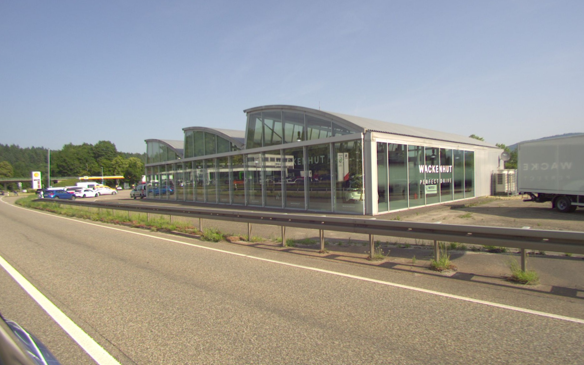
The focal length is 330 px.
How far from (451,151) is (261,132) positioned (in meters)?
13.0

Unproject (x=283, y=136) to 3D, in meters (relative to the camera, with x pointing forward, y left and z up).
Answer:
(20.13, 0.51, 2.76)

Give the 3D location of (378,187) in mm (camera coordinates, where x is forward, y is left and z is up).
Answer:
(15775, -4168, -258)

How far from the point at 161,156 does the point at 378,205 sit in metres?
26.2

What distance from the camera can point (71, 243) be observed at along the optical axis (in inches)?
363

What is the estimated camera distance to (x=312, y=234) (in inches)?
425

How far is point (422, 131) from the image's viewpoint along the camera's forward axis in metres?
22.0

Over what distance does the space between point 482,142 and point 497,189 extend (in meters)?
4.44

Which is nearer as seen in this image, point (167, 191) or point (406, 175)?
point (406, 175)

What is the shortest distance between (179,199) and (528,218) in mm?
27256

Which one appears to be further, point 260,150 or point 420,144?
point 260,150

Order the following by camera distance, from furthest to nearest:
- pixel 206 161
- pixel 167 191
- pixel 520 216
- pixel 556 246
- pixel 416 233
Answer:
pixel 167 191 → pixel 206 161 → pixel 520 216 → pixel 416 233 → pixel 556 246

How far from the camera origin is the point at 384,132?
16.3 meters

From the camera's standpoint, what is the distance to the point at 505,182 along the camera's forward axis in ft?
86.8

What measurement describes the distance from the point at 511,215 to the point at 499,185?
13865mm

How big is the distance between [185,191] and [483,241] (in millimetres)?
28507

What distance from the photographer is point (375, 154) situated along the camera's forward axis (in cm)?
1559

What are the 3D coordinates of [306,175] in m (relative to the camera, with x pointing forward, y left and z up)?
(18.62, -0.81, 0.41)

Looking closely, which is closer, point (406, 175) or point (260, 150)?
point (406, 175)

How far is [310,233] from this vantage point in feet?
36.4

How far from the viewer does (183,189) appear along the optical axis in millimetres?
30432

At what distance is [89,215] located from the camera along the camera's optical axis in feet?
57.1

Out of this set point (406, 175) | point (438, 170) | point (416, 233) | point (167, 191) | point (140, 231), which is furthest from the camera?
point (167, 191)
